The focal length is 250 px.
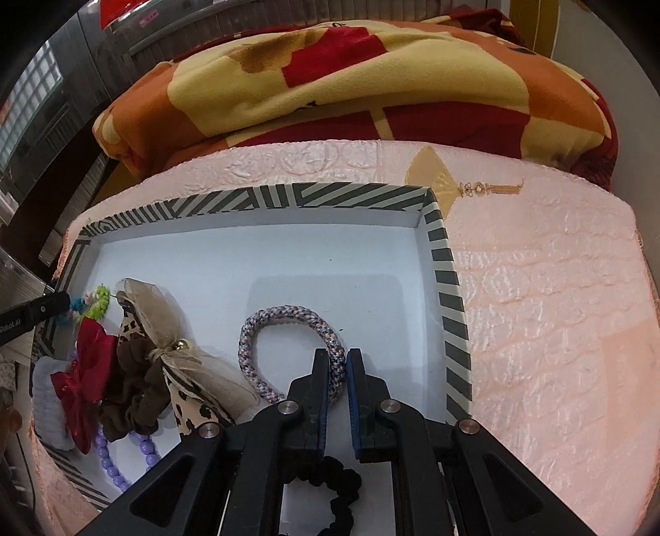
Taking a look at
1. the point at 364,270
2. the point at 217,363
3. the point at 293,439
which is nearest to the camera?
the point at 293,439

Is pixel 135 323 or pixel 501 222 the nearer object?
pixel 135 323

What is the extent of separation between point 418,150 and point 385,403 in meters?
0.182

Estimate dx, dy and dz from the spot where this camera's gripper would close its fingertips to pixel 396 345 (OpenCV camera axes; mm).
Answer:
(33, -8, 2)

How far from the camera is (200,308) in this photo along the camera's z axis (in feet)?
0.492

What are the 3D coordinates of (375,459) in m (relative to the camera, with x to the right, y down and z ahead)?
(0.013, 0.050, 0.063)

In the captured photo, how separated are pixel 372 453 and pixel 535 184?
0.800 feet

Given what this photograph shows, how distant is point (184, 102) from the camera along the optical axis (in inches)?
5.51

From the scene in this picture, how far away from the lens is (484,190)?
0.165 meters

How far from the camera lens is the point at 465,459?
1.94 inches

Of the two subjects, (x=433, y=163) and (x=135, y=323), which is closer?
(x=135, y=323)

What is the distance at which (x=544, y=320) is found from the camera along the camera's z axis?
130 millimetres

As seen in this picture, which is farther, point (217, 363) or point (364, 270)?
point (364, 270)

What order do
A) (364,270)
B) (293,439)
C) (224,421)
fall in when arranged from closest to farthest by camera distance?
(293,439) < (224,421) < (364,270)

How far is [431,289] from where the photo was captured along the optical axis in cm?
13.3

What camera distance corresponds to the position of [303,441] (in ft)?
0.213

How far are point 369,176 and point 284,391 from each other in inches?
5.94

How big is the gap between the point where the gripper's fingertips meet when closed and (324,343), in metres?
0.012

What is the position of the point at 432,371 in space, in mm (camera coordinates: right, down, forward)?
(51, 41, 118)

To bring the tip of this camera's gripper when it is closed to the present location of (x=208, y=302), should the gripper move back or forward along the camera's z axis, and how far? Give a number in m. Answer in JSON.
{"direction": "forward", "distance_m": 0.022}

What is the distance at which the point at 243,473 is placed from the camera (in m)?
0.047

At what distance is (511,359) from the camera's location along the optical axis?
0.403 ft

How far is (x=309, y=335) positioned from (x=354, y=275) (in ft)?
0.144

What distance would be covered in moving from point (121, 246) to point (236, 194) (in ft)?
0.504

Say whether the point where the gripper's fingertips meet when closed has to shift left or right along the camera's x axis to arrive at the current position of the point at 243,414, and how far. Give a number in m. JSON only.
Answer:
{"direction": "left", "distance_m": 0.047}

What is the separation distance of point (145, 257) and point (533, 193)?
342 mm

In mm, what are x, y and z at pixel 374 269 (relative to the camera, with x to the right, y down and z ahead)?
(25, -14, 151)
